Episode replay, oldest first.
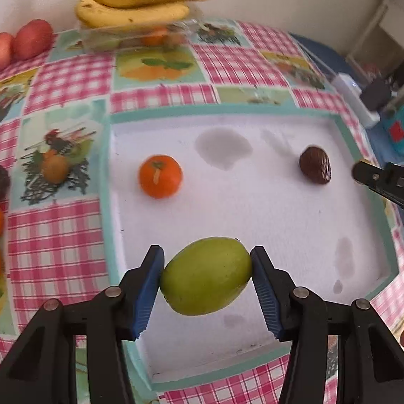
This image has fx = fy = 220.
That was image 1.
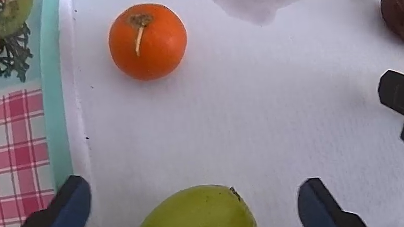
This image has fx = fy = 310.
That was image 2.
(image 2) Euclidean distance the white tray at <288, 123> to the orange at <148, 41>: 80 millimeters
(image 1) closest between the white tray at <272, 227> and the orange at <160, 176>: the orange
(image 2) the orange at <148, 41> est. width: 36 millimeters
